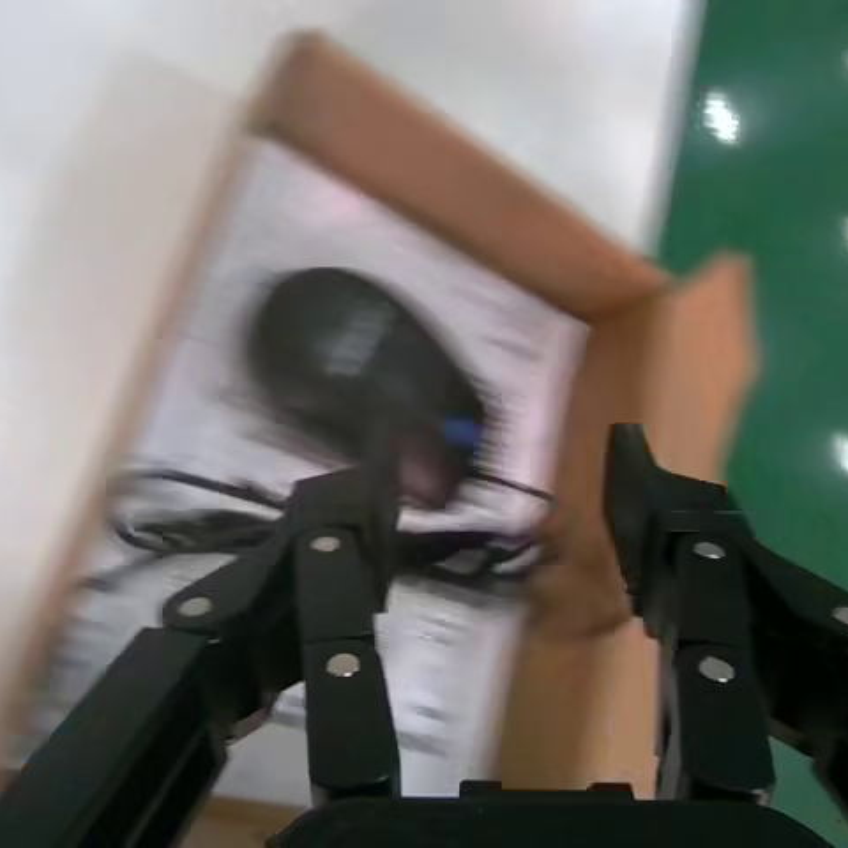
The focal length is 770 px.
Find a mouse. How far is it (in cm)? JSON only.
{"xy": [352, 366], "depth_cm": 29.5}
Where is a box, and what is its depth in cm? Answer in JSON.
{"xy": [523, 228], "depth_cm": 32.2}
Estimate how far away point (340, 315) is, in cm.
29.5
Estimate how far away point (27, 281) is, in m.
0.25
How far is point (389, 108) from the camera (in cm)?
28.0
